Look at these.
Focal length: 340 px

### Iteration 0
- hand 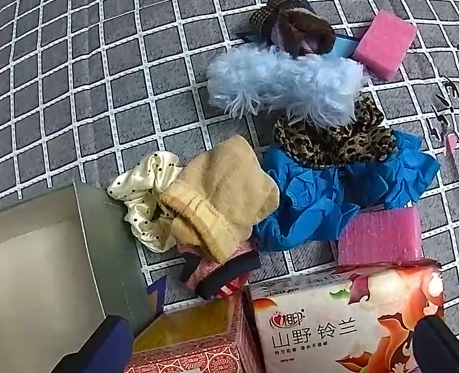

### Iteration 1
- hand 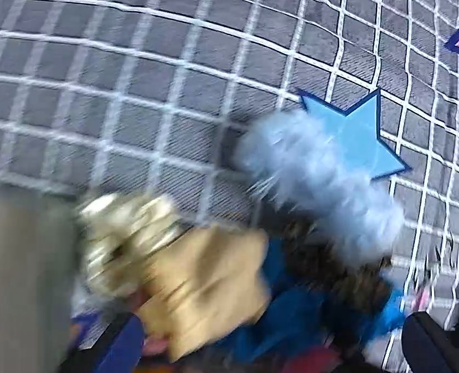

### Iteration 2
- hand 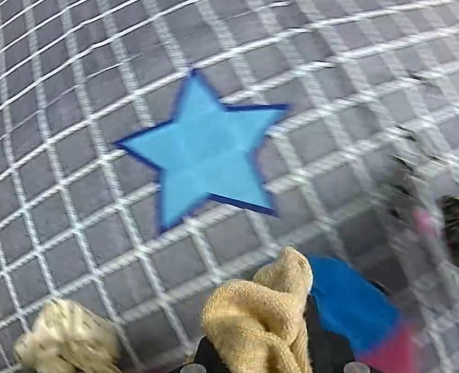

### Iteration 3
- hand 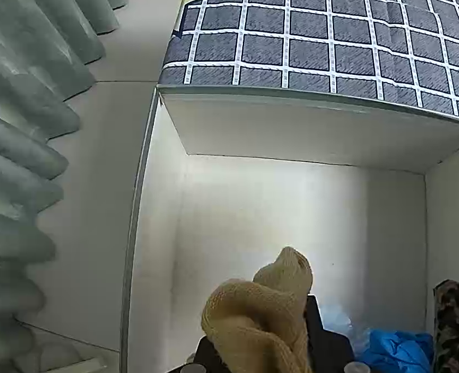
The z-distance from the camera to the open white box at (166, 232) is 21.8 centimeters.
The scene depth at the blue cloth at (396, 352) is 15.0 centimeters.
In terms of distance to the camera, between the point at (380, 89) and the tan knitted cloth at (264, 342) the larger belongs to the point at (380, 89).
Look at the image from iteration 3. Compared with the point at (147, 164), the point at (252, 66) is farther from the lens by 11.6 centimeters.
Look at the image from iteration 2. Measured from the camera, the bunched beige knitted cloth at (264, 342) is 7.8 centimeters away.
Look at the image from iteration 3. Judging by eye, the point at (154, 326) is 18.8 centimeters from the camera.
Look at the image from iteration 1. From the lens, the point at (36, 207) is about 22.9 centimeters away.
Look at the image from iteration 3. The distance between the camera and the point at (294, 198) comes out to 25.0 centimeters.
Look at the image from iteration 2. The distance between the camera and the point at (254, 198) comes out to 23.9 centimeters.
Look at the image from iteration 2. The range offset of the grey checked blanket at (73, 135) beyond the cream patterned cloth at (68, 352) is 7.1 centimeters.
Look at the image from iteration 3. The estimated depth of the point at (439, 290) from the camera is 9.9 centimeters.
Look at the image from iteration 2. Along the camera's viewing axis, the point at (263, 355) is 7.7 centimeters out.
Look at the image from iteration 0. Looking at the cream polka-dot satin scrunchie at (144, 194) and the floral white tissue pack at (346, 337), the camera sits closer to the floral white tissue pack.
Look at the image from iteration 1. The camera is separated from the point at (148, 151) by 25.3 centimeters.
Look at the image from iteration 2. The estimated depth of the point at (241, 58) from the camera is 26.5 centimeters.
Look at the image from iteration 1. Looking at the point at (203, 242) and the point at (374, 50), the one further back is the point at (374, 50).
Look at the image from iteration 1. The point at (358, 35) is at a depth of 29.7 centimeters.
